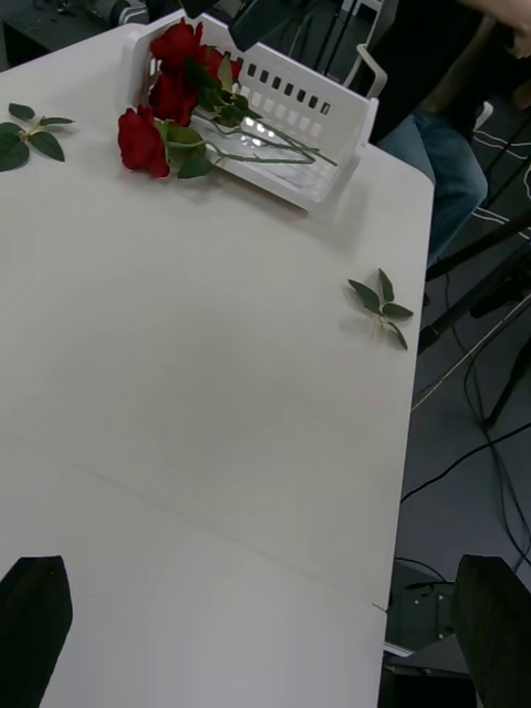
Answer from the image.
Between the surface at (97, 393) and the surface at (488, 222), how much farther out is the latter? No need to be exact.

by 237 centimetres

the surface at (294, 699) vs the surface at (356, 282), which is further away

Probably the surface at (356, 282).

what depth is the surface at (502, 204) at
No need to be exact.

Around 299 centimetres.

Which of the surface at (356, 407) or the surface at (200, 486) is the shorter distance from the camera?

The surface at (200, 486) is closer.

Taking depth into account, what's the distance between the surface at (294, 699) and the surface at (356, 407)? No need to be exact.

Estimated: 28 centimetres.

how far the surface at (356, 282) from the surface at (200, 486)
No need to be exact.

Around 38 centimetres.

